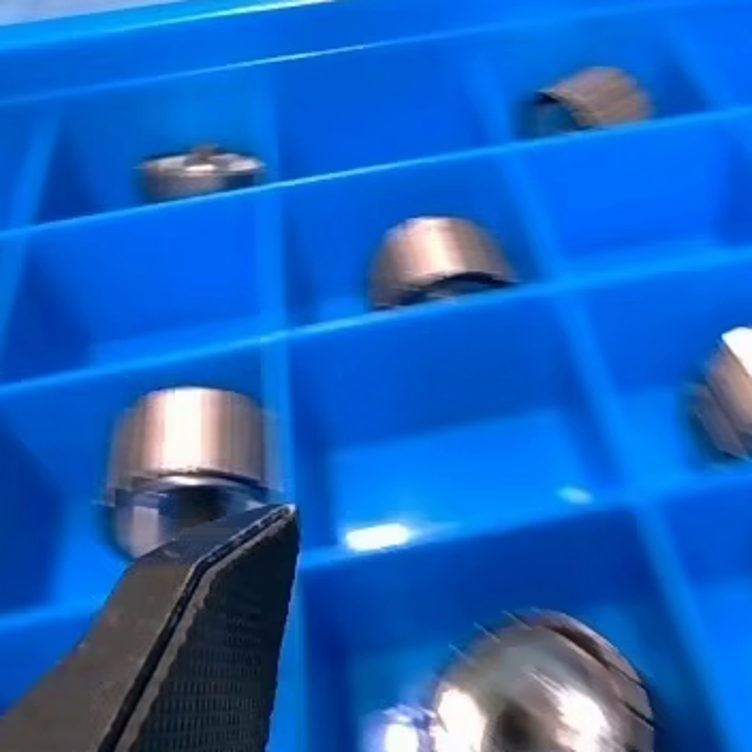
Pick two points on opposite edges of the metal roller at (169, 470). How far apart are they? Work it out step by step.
Actual size ~ 2.6 cm
Opposite edges: (109, 477), (264, 461)
Apparent size = sqrt((264 - 109)**2 + (477 - 461)**2) = 156 px
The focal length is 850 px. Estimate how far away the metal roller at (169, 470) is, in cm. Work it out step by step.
Depth = focal length * actual size / apparent size = 850 * 2.6 / 156 = 14.2 cm
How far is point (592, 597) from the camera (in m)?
0.146
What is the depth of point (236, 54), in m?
0.196
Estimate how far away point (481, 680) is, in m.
0.131
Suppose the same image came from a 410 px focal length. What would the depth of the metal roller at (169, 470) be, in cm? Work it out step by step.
Depth = focal length * actual size / apparent size = 410 * 2.6 / 156 = 6.8 cm
